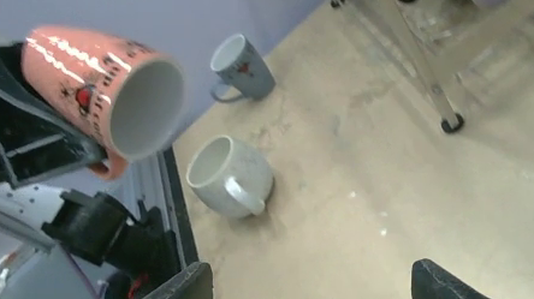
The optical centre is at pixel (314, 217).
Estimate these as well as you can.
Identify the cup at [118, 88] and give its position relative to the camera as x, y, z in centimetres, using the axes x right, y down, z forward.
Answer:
-11.2, -7.4, 26.7
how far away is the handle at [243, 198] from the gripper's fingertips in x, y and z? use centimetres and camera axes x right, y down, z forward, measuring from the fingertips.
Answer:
-8.1, -3.8, 39.7
